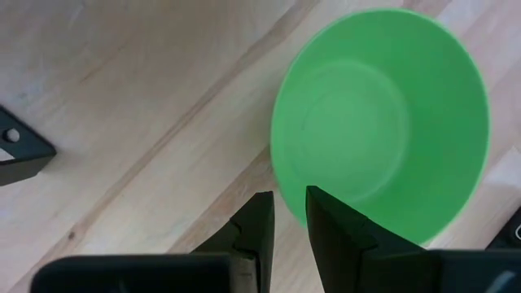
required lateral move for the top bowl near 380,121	right
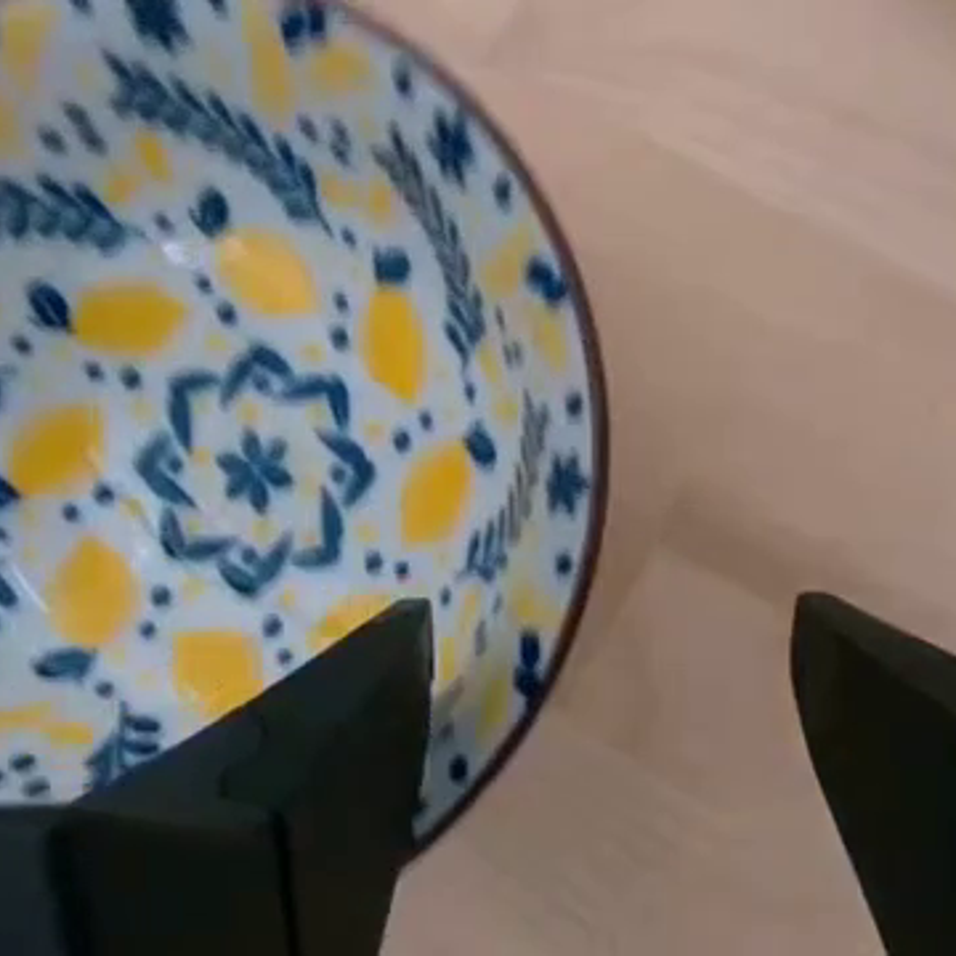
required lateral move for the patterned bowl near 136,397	left
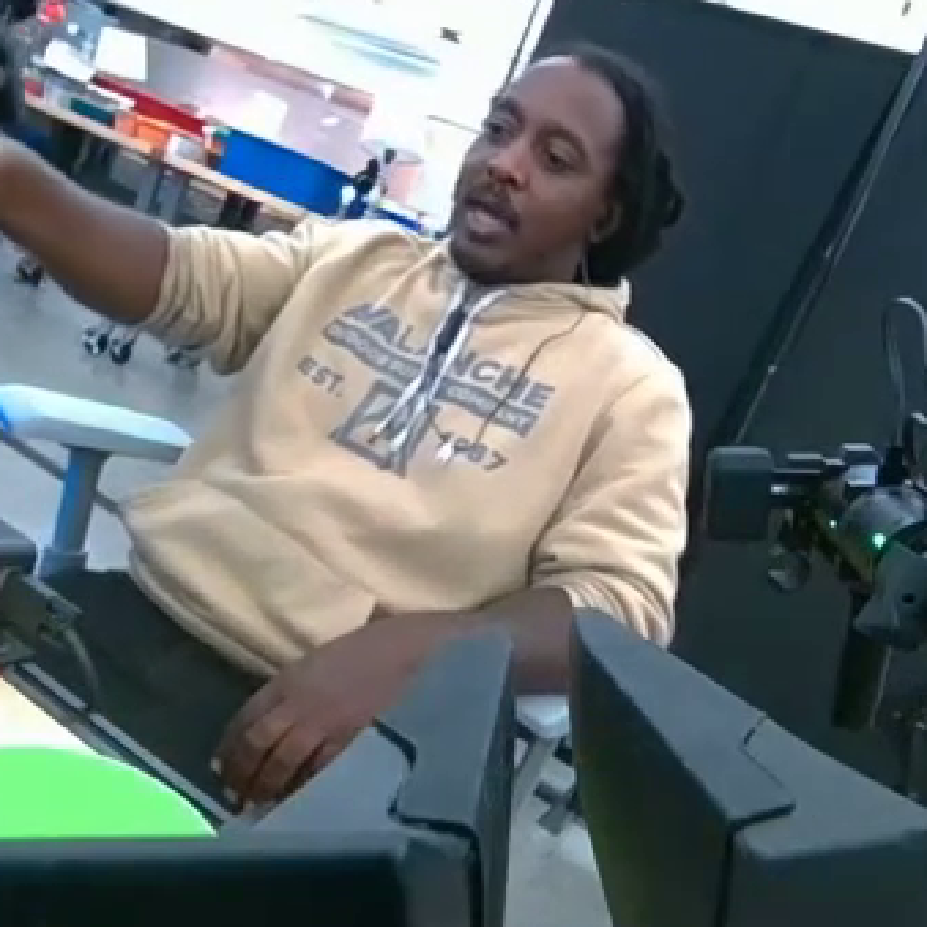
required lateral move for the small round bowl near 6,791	left
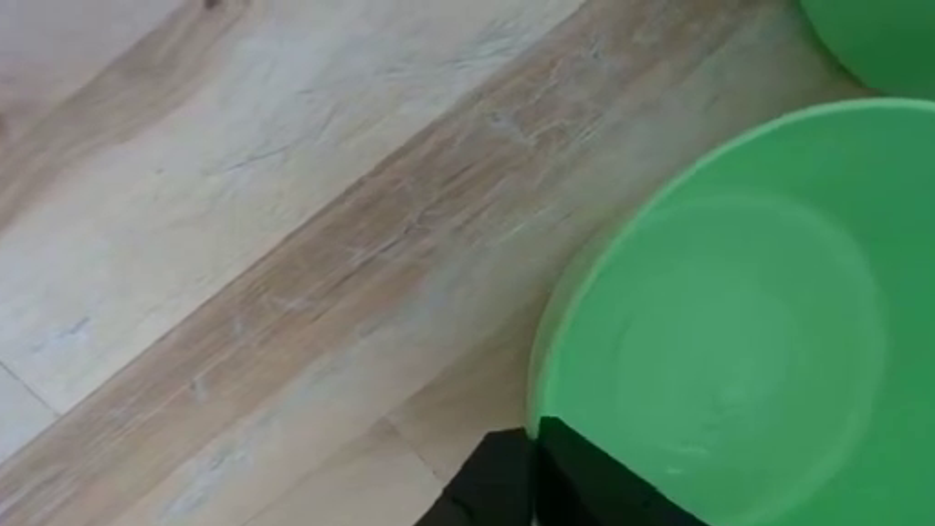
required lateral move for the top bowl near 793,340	right
